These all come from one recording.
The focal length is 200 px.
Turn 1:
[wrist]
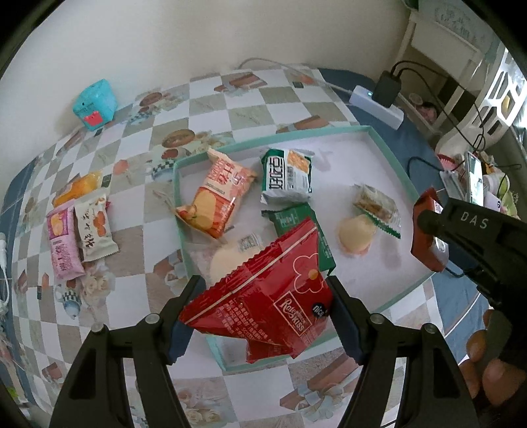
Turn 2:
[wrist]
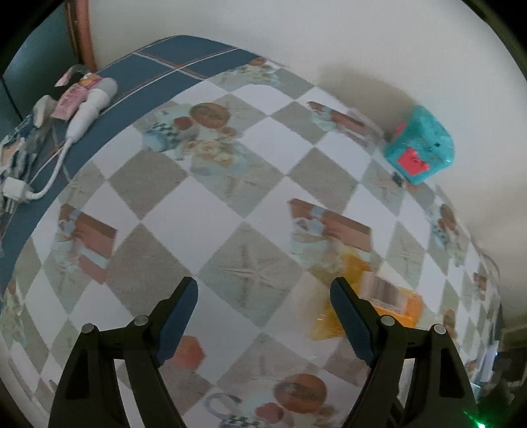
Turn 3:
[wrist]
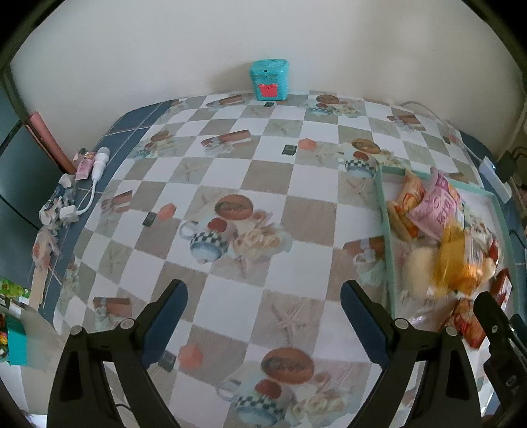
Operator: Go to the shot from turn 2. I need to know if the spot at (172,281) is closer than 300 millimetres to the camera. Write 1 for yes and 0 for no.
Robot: 1
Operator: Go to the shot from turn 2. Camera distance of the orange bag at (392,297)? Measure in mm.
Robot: approximately 123 millimetres
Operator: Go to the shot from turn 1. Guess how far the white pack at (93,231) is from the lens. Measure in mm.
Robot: approximately 184 millimetres
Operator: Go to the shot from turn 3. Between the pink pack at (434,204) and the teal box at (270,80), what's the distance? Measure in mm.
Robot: approximately 374 millimetres
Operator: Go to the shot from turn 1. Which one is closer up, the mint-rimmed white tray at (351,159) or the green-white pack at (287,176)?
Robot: the green-white pack
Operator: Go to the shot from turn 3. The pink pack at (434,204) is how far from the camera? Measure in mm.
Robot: approximately 158 millimetres
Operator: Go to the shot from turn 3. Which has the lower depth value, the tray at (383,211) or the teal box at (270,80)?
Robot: the tray
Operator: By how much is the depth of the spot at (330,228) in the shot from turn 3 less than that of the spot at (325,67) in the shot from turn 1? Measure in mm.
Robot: 149 millimetres
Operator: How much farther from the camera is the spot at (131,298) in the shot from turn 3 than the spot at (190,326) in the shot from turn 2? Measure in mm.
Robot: 84 millimetres
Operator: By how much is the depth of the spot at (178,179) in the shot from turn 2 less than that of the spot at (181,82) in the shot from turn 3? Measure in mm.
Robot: 275 millimetres
